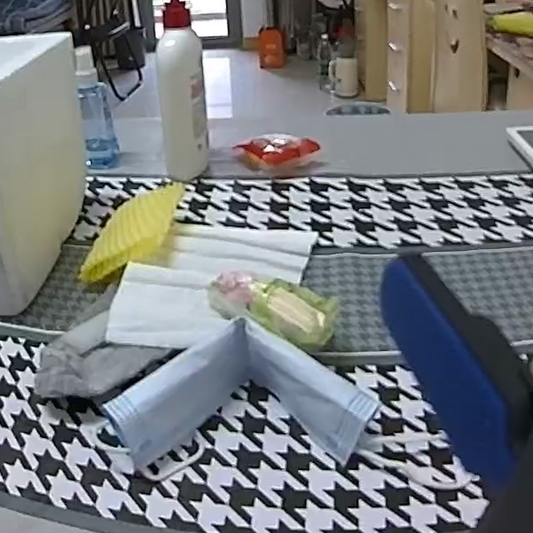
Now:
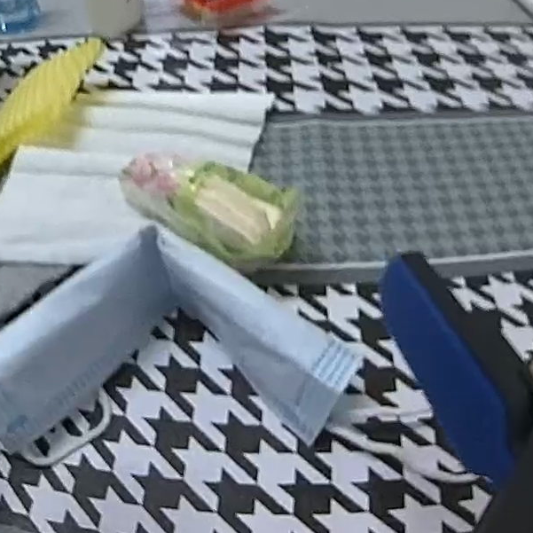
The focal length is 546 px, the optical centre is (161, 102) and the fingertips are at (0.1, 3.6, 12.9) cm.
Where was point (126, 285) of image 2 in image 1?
[222, 358]
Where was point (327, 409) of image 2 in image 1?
[356, 436]
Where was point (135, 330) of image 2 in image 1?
[221, 392]
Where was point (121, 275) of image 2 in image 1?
[219, 351]
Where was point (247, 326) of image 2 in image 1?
[305, 382]
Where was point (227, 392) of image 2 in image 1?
[286, 433]
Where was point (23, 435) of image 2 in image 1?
[142, 460]
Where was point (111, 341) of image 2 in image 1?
[207, 398]
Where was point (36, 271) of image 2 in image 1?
[145, 352]
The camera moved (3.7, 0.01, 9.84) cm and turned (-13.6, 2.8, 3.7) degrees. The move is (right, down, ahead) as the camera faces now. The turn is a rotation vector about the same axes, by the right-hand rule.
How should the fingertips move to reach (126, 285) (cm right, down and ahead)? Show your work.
Match in image 1: (222, 358)
Lens distortion: too large to triangulate
Estimated depth ≈ 18.3 cm
Right of the camera ≈ -1.2 cm
Down from the camera ≈ 6.4 cm
From the fingertips = (right, down, depth) − fingertips = (-1.2, 6.4, 18.3) − (0.1, 3.6, 12.9) = (-1.3, 2.8, 5.4) cm
Between the fingers? no
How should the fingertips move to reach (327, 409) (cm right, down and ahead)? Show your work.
Match in image 1: (356, 436)
Lens distortion: too large to triangulate
Estimated depth ≈ 14.4 cm
Right of the camera ≈ 5.1 cm
Down from the camera ≈ 9.5 cm
From the fingertips = (right, down, depth) − fingertips = (5.1, 9.5, 14.4) − (0.1, 3.6, 12.9) = (5.0, 5.9, 1.5) cm
Between the fingers? no
